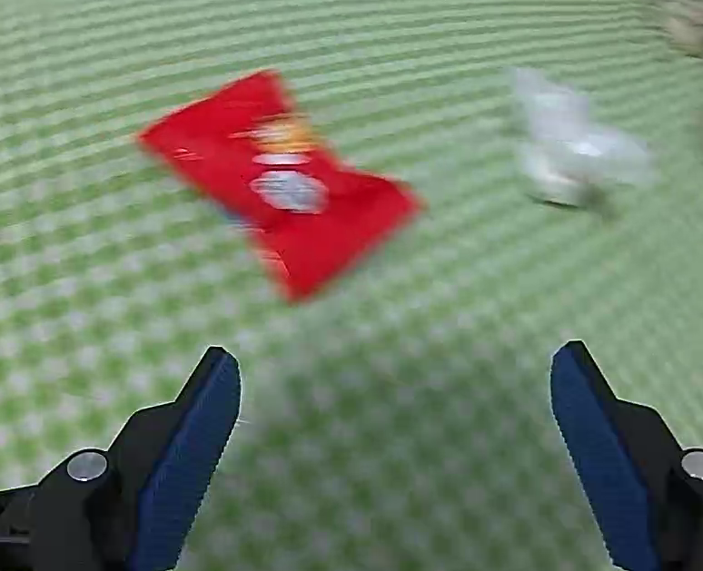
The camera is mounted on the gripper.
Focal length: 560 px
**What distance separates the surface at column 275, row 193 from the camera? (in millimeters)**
203 millimeters

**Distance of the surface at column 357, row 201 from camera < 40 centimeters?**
Yes

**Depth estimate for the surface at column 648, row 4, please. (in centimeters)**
45.1 centimeters

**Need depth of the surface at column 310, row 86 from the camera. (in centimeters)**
27.2 centimeters

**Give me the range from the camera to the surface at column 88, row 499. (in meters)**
0.071 meters

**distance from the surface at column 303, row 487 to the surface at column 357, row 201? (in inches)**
4.3 inches

